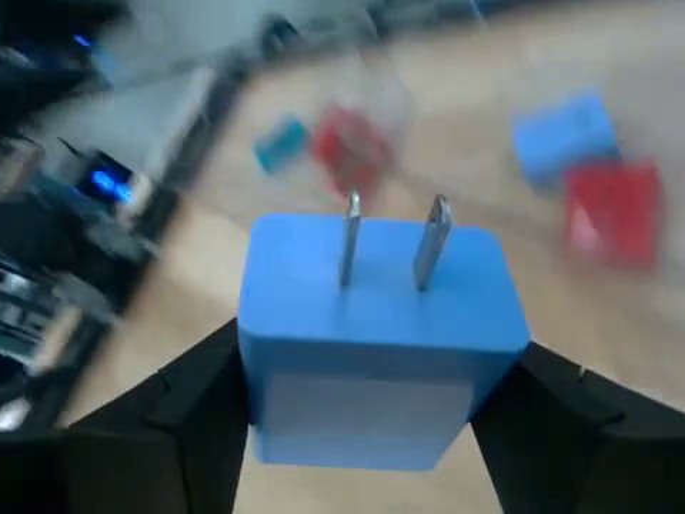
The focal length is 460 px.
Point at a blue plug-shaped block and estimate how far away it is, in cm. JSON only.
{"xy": [384, 336], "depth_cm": 7.4}
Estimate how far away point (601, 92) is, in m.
0.329
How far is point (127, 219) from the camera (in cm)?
70.1
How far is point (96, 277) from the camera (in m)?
0.607
